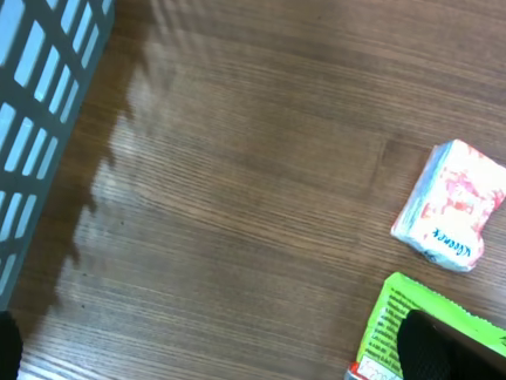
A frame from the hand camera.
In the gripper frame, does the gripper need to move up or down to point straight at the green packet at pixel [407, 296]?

down

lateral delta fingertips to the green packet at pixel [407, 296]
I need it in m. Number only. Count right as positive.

0.132

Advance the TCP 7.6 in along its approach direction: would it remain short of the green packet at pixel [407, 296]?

Nope.

